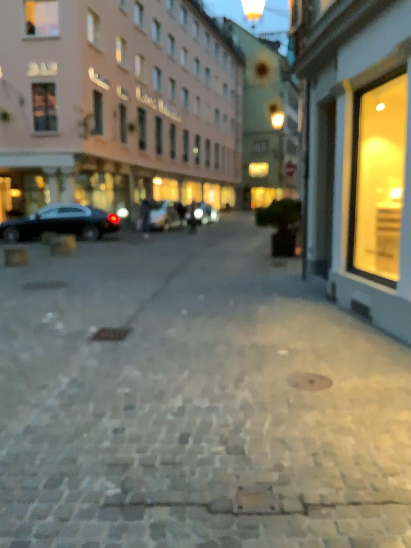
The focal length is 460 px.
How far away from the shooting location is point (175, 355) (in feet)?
13.5

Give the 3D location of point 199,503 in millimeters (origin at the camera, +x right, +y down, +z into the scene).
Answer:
(-24, 1038, 2053)

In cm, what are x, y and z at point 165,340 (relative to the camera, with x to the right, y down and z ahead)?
(-39, 72, 460)

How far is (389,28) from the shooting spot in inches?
176

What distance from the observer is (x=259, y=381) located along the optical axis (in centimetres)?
344

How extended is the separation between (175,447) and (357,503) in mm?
968

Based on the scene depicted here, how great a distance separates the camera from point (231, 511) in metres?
1.99

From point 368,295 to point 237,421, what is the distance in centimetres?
275

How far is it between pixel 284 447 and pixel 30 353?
2649mm

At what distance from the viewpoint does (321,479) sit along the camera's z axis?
2193 mm

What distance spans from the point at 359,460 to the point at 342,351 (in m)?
1.81

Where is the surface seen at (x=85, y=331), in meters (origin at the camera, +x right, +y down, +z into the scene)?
(-1.26, 0.67, 4.91)

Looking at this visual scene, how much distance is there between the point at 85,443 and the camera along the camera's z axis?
2607mm

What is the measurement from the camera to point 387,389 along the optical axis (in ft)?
10.6

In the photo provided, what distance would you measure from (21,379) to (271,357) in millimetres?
2032

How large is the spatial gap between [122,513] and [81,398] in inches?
52.9

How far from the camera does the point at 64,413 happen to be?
3.00 m

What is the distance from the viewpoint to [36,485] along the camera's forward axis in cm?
222
